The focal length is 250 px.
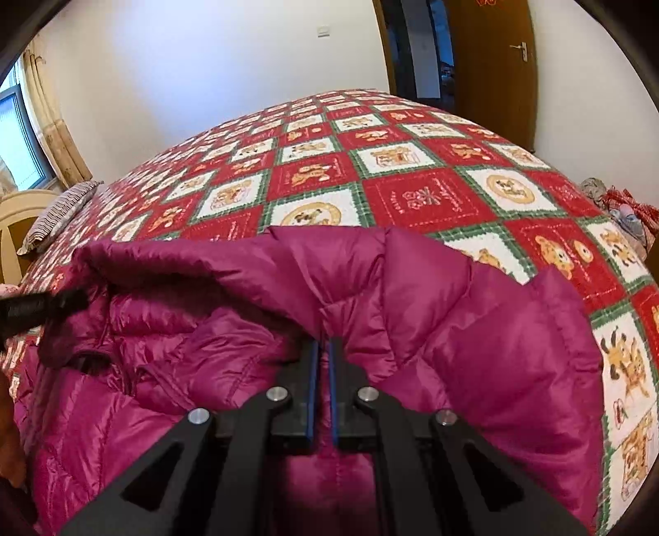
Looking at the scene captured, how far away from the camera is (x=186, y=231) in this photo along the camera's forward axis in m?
0.23

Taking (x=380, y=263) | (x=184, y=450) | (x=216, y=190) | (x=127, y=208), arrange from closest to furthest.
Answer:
(x=184, y=450), (x=380, y=263), (x=216, y=190), (x=127, y=208)

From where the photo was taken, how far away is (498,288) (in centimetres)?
9.9

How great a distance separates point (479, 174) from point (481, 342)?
189 mm

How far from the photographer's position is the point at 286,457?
0.07 m

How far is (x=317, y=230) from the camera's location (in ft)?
0.46

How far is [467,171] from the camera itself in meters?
0.20

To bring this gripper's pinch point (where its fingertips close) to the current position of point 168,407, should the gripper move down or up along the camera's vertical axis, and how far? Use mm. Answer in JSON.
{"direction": "down", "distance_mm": 25}

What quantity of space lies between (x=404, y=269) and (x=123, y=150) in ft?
6.83

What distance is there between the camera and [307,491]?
67 mm

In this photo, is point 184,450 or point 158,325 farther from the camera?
point 158,325

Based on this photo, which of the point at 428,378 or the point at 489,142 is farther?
the point at 489,142

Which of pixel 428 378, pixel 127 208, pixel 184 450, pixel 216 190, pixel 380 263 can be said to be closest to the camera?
pixel 184 450

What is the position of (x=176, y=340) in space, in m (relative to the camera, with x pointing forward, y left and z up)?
(0.124, 0.082, -0.031)

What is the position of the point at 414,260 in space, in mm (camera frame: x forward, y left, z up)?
(112, -43, 11)

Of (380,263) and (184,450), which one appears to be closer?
(184,450)

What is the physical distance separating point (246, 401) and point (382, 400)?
0.04m

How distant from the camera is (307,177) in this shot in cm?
24.3

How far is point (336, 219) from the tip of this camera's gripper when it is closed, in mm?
101

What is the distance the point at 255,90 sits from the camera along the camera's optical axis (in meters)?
1.27

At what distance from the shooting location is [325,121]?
0.41 meters

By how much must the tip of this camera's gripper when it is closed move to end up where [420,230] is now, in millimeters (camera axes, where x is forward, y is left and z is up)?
(27, -63, 72)

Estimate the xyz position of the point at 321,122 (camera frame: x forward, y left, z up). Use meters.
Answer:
(0.404, 0.000, 0.301)

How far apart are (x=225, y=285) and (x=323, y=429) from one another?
76 millimetres

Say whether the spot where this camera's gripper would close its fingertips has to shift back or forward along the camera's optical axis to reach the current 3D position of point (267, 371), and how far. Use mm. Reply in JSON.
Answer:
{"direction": "back", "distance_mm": 27}

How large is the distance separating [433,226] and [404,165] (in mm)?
101

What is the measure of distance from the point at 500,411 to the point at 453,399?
2.0 cm
